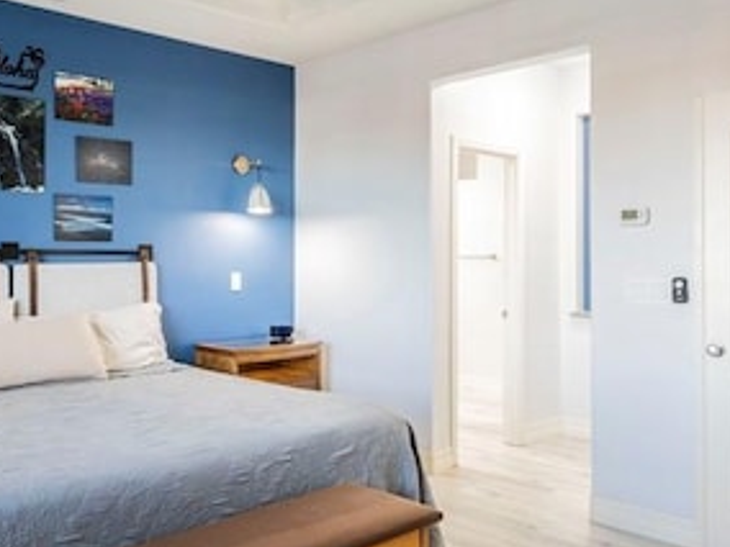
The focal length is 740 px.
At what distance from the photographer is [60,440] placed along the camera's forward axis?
93.2 inches

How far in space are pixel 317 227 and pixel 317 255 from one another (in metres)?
0.20

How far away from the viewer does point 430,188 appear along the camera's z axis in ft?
15.2

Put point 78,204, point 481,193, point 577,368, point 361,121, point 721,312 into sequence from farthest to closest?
point 481,193 > point 577,368 > point 361,121 > point 78,204 > point 721,312

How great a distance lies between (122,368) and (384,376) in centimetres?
178

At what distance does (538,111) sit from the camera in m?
5.67

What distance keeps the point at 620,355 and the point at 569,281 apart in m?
2.28

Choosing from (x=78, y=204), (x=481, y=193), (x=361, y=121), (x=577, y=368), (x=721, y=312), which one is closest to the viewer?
(x=721, y=312)

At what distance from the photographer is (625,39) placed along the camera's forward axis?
3.73m

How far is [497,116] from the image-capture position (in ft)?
17.1

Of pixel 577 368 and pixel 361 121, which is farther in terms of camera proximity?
pixel 577 368

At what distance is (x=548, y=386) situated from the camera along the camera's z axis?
573 centimetres

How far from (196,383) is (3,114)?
1.82 m

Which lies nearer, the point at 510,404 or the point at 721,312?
the point at 721,312

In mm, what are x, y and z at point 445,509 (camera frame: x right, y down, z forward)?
(401, 1245, 4026)

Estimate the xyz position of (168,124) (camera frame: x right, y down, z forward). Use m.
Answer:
(-1.27, -0.95, 4.56)

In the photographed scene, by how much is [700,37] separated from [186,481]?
2.95m

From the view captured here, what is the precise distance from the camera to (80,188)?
13.5 feet

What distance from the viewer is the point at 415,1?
13.3ft

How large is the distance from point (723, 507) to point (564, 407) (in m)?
2.47

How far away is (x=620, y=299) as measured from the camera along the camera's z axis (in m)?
3.78

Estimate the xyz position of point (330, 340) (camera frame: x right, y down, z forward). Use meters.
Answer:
(-0.27, 0.46, 5.16)

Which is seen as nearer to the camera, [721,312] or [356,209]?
[721,312]
